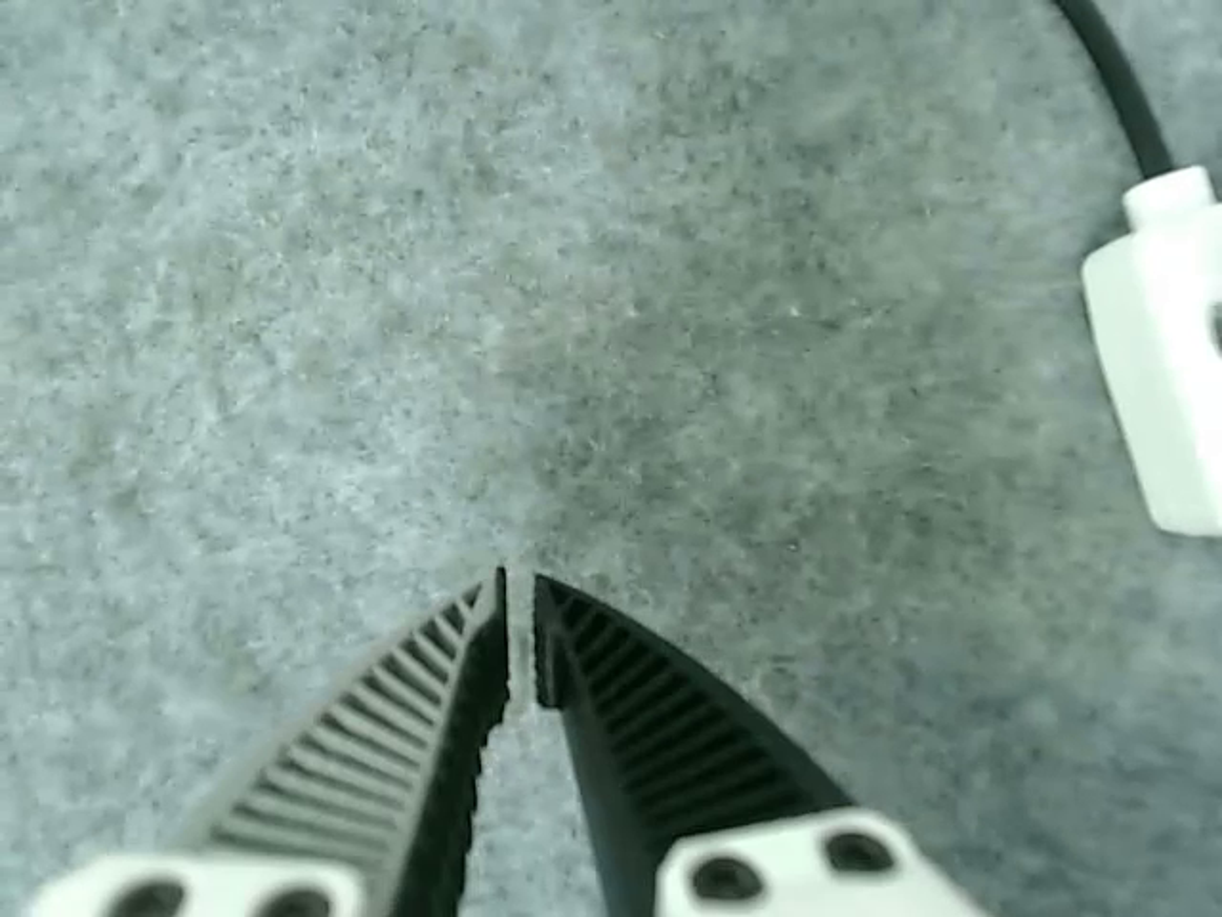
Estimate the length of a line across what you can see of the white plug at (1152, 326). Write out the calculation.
Physical size ≈ 5.5 cm
Edges: (1152, 180), (1152, 516)
Size in the image = 516 - 180 = 336 px
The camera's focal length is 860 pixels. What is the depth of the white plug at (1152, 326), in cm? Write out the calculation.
Distance from the camera = focal length · physical size / size in the image = 860 · 5.5 / 336 = 14.1 cm
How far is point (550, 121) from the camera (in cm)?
15.5
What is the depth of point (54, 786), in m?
0.16
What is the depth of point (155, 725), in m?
0.16
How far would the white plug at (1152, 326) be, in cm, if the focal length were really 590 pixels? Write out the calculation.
Distance from the camera = focal length · physical size / size in the image = 590 · 5.5 / 336 = 9.7 cm
